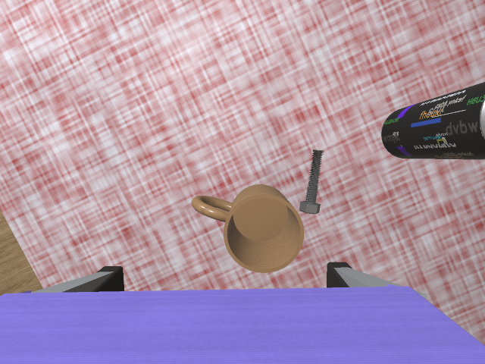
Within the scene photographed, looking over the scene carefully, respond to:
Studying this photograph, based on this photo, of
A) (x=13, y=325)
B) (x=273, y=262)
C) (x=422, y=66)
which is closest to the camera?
(x=13, y=325)

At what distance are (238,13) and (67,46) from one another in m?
0.186

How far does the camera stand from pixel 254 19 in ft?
0.940

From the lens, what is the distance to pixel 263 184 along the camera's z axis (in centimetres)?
30.0

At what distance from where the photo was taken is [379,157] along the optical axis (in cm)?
29.6

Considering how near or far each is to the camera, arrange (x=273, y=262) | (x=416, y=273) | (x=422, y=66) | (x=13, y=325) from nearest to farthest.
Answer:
(x=13, y=325) < (x=273, y=262) < (x=422, y=66) < (x=416, y=273)

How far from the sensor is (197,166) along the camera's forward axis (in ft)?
0.992

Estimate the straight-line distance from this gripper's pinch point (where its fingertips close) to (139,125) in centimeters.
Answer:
22.6

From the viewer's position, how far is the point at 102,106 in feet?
0.982

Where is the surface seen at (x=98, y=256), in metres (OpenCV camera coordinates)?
(-0.166, 0.086, 0.315)

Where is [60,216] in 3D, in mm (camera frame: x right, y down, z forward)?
(-207, 39, 312)

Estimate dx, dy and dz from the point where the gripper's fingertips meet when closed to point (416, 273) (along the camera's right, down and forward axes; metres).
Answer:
(0.202, 0.052, 0.172)

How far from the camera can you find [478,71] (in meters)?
0.285

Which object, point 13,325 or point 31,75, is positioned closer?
point 13,325

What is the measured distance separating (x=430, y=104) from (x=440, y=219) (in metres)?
0.146

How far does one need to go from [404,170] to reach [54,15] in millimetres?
409

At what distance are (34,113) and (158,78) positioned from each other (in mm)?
144

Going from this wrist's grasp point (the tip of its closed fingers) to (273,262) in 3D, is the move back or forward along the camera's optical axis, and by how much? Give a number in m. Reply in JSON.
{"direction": "forward", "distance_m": 0.104}

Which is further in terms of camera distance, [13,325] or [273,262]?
[273,262]

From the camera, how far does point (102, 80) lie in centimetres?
29.7

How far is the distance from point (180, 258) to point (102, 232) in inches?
3.67

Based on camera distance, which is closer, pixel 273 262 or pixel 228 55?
pixel 273 262

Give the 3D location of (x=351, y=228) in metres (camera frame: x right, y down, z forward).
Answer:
(0.121, 0.052, 0.304)

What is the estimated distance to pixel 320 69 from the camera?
0.948 ft

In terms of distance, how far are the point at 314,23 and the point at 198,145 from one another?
17.7cm

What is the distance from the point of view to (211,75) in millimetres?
293

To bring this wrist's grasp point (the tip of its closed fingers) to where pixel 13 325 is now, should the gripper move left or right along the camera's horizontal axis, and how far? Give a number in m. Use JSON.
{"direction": "left", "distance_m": 0.038}
